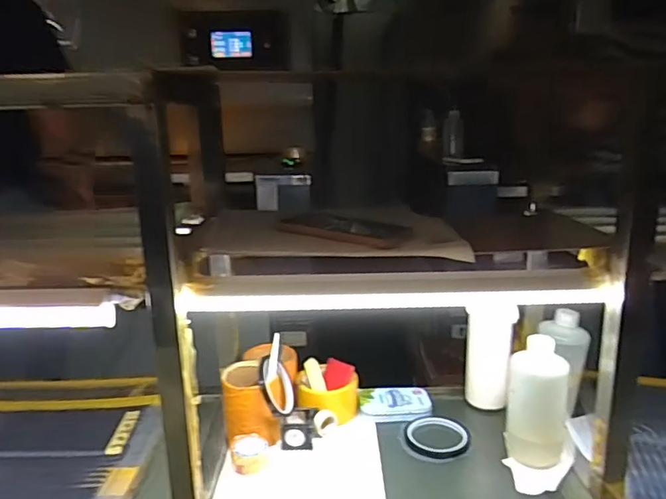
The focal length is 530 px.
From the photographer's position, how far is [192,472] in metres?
0.61

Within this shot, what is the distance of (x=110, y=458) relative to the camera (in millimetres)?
739

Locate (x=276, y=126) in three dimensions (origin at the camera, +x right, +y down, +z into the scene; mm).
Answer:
(-262, -574, 2475)

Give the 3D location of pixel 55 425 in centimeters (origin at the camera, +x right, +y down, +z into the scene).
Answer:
(-42.9, 27.1, 82.0)

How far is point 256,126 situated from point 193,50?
432 mm

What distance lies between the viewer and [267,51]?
2.33 m

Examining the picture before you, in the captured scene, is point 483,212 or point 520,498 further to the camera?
point 483,212

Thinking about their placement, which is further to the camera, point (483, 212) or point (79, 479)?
point (483, 212)

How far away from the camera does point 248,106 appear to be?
245.7 cm

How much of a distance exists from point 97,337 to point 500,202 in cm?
133.4

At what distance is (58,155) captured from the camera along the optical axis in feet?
4.62

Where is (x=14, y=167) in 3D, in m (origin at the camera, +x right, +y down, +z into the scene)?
(-0.828, -0.213, 1.378)

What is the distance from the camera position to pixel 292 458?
73.8 centimetres

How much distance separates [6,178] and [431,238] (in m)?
1.21

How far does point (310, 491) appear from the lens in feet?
2.23

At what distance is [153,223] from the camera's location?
53.3 cm

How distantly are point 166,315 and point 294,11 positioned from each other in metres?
2.01

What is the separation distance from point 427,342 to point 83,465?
1120 millimetres

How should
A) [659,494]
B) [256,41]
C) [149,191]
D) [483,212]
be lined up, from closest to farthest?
[149,191] < [659,494] < [483,212] < [256,41]

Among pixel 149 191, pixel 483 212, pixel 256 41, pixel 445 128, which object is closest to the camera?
pixel 149 191

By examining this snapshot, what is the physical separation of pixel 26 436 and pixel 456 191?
1.59 metres

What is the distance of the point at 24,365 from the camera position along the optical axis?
134.0 cm

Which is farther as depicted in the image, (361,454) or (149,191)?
(361,454)
